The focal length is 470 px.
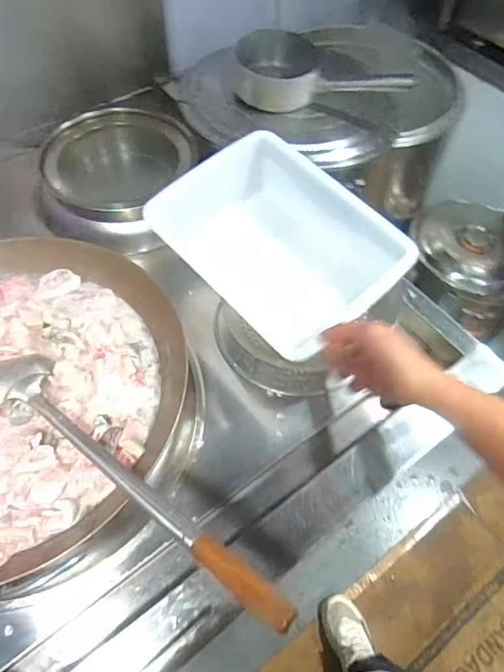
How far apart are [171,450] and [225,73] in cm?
89.7

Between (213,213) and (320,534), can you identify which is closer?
(320,534)

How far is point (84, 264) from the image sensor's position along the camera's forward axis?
2.372 ft

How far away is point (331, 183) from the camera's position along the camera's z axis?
0.811 m

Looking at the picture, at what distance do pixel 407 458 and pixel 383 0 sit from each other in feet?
4.724

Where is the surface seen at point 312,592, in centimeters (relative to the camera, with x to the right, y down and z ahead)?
(17.1, 71.9, 133.0)

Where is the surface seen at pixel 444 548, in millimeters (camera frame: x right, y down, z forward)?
(580, 641, 1429)

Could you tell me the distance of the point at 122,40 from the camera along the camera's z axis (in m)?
1.410

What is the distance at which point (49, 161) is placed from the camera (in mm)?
972

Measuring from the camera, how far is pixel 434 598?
1.347 m

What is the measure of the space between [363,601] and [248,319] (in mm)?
1040

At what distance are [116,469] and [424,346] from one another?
603 mm

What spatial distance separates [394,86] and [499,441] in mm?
860

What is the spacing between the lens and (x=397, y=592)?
1.344 m

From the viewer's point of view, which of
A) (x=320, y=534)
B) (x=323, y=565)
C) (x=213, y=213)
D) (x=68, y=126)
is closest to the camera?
(x=320, y=534)

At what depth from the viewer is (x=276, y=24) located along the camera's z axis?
4.648ft

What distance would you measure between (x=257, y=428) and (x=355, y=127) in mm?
762

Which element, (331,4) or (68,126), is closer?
(68,126)

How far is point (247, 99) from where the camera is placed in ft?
3.479

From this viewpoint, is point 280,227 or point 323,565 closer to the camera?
point 280,227

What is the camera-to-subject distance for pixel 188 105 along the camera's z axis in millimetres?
1093

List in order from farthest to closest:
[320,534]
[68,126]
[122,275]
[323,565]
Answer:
[323,565] → [68,126] → [122,275] → [320,534]

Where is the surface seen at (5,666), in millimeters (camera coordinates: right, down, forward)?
(-313, 419, 601)
